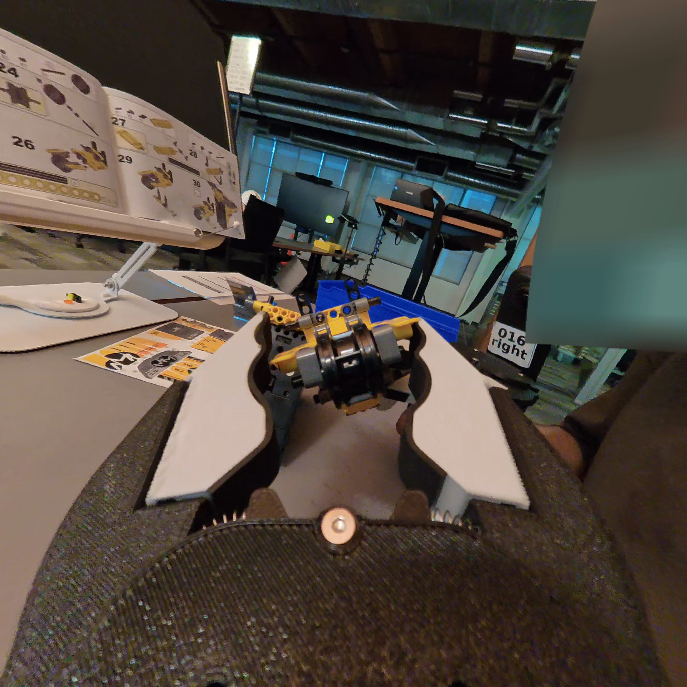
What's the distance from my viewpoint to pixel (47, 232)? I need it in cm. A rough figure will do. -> That's 324 cm.
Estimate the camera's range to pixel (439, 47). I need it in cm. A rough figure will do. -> About 319 cm.
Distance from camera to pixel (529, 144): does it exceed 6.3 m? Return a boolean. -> false
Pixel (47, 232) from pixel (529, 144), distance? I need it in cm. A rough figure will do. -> It's about 598 cm.
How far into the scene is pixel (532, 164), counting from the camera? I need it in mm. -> Around 4327 mm.
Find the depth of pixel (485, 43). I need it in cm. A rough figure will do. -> Roughly 290 cm from the viewpoint.
